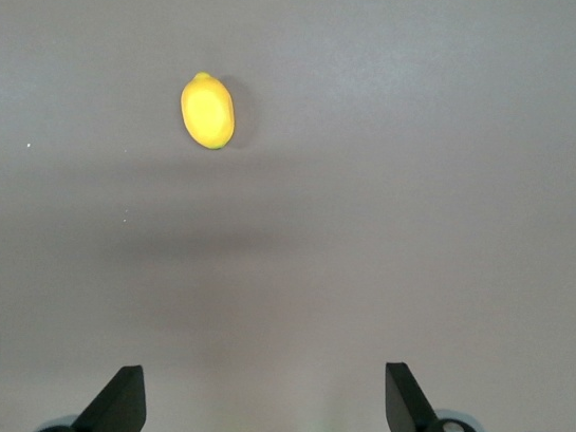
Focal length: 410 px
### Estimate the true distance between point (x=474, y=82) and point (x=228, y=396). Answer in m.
0.588

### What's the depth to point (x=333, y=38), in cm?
51.1

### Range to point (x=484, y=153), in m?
0.542

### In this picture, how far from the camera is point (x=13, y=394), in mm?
670

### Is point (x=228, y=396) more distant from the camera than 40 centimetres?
Yes

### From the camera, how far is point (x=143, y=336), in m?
0.633

